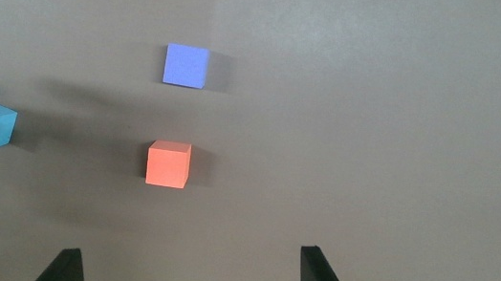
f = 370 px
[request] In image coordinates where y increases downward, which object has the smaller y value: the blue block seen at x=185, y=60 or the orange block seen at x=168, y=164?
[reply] the blue block
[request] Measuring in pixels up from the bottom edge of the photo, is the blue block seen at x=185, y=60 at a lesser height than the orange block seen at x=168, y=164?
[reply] no
